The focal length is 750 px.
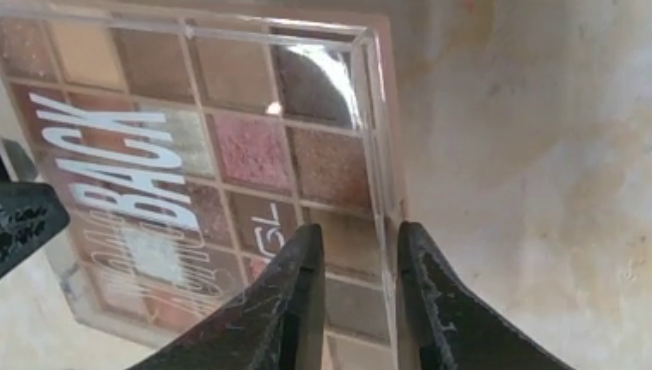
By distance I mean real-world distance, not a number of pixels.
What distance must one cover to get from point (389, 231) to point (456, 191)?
8.2 centimetres

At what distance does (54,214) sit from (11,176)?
0.020m

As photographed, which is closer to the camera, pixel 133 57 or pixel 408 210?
pixel 133 57

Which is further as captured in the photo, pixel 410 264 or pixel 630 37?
pixel 630 37

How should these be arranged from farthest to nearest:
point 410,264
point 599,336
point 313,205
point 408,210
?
point 408,210 → point 599,336 → point 313,205 → point 410,264

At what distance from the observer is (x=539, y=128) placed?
0.681 feet

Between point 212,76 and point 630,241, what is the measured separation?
125 mm

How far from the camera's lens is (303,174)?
149 millimetres

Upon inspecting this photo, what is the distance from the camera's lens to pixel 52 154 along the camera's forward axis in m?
0.183

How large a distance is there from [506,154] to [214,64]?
4.01 inches

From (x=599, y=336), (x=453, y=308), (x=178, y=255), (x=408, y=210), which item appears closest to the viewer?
(x=453, y=308)

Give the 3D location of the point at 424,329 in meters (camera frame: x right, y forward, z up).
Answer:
(0.012, 0.093, -0.018)

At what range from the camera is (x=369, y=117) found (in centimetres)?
13.4

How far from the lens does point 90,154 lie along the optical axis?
17.7 centimetres

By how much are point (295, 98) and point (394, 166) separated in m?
0.023

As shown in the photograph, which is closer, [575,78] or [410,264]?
[410,264]

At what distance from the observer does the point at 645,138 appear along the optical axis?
19.4cm

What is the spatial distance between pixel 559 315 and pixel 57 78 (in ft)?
0.491

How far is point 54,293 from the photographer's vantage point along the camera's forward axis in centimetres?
31.9

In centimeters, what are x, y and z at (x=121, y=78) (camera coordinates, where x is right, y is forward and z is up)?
(-4.3, 15.9, 2.3)

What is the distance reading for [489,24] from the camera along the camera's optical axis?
0.209m

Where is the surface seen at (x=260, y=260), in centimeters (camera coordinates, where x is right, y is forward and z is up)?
(-1.4, 17.0, -1.7)

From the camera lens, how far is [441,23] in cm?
21.5
